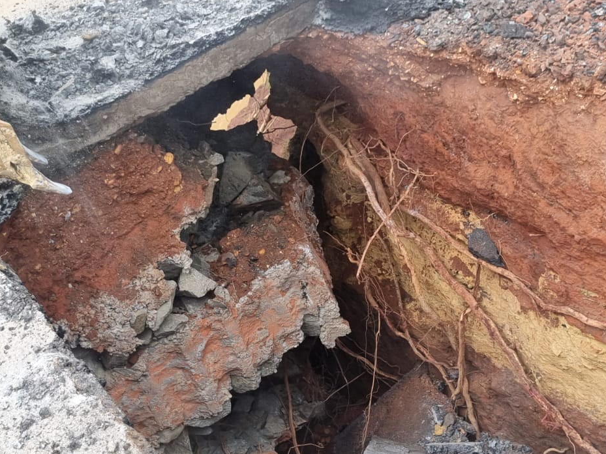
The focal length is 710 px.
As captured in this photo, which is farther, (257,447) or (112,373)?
(257,447)

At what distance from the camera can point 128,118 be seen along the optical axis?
2.82 metres

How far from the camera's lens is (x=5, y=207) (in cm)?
284

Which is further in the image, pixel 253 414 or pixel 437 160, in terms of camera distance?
pixel 253 414

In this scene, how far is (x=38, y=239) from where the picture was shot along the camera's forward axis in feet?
9.64

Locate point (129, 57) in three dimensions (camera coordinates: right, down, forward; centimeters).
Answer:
(-67, -65, 283)

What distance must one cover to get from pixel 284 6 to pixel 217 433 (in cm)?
220

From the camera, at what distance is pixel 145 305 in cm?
312

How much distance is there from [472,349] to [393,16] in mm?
1610

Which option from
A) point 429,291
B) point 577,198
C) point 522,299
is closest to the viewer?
point 577,198

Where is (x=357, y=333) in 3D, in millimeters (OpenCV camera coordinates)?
(321, 631, 4158)

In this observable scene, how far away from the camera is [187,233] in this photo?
3265 mm

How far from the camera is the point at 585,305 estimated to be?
2.75m

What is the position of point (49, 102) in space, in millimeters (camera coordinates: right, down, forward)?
(-950, -467, 2777)

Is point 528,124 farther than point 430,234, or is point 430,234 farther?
point 430,234

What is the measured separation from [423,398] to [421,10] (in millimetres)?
1939

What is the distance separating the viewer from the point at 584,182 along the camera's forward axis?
2476 millimetres

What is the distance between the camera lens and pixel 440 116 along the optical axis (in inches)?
112

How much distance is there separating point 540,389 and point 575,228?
0.87 meters

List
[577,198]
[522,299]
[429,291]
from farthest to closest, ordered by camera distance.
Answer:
[429,291] > [522,299] > [577,198]

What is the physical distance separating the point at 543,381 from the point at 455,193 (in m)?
0.92

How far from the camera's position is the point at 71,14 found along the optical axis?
3189mm

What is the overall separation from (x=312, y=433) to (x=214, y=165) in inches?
69.9
